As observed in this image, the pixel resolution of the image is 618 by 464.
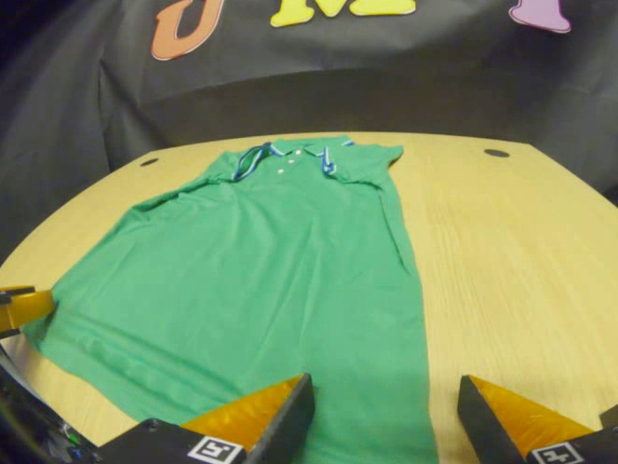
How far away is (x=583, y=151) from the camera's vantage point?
0.447 meters

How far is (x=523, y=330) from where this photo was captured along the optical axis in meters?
0.158

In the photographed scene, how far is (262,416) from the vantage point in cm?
10.1

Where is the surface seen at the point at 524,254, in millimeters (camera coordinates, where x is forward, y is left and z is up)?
(225, -201, -22)

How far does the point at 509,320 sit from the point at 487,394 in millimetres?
98

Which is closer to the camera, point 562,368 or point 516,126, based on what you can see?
point 562,368

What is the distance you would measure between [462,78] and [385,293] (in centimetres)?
59.5

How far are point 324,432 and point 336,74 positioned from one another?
0.709 m

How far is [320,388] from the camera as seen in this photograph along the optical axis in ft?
0.507

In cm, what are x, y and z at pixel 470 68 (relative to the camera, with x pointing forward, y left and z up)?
(48.6, -31.5, 42.2)

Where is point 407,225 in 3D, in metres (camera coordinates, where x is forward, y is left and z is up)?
(0.292, -0.100, 0.008)

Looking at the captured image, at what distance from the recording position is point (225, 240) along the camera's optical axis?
30.2cm

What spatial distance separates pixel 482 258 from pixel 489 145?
0.455 m

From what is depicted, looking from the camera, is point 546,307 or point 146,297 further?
point 146,297

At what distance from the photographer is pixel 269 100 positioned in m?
0.678

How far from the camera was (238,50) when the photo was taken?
0.620 m

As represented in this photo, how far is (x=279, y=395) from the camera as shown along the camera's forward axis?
0.122m

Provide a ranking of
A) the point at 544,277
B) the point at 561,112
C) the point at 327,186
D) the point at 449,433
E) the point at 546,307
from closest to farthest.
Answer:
1. the point at 449,433
2. the point at 546,307
3. the point at 544,277
4. the point at 327,186
5. the point at 561,112

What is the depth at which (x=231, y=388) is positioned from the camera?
0.161 m

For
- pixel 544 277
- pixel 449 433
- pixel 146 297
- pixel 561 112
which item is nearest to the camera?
pixel 449 433

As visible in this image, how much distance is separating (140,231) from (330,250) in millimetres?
269

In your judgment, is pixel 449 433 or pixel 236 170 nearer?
pixel 449 433

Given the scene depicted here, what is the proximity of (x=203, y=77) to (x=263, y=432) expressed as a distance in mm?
865
